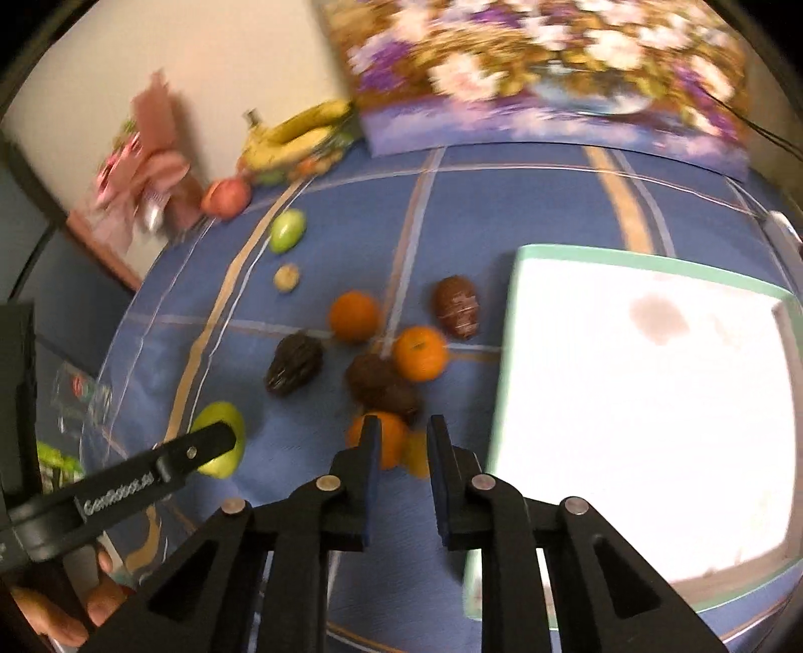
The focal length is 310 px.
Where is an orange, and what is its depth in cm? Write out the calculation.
Location: (419, 350)
Endpoints: (416, 326), (424, 381)
Span in the image = sqrt((424 - 416)**2 + (381 - 326)**2) = 56 px
Physical span ~ 3.5 cm
Distance = focal length * physical span / span in the image = 310 * 3.5 / 56 = 19.4 cm
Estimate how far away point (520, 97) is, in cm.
25.6
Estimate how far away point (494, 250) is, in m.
0.231
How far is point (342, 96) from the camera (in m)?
0.368
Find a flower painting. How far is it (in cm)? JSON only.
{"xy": [439, 89], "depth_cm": 27.9}
